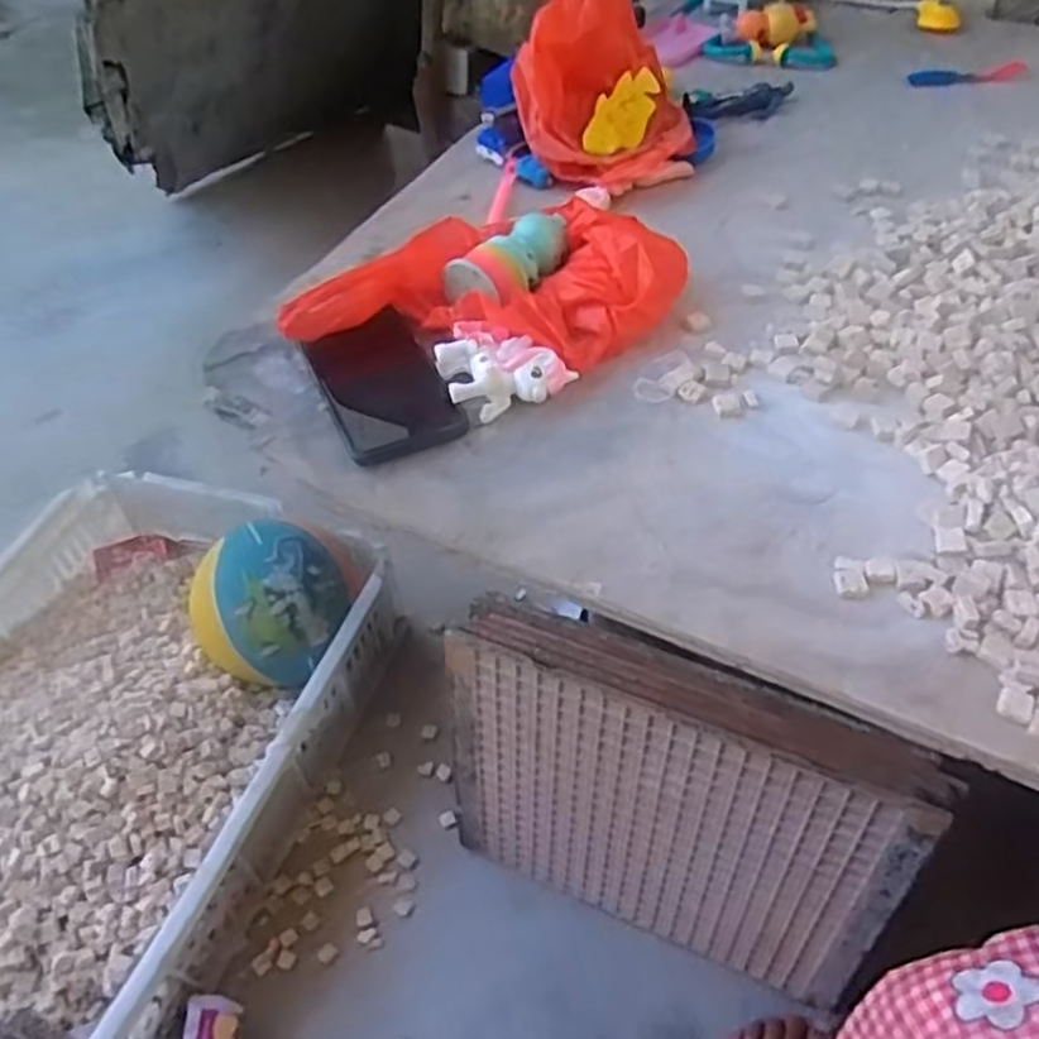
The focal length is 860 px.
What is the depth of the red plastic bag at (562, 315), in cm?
65.5
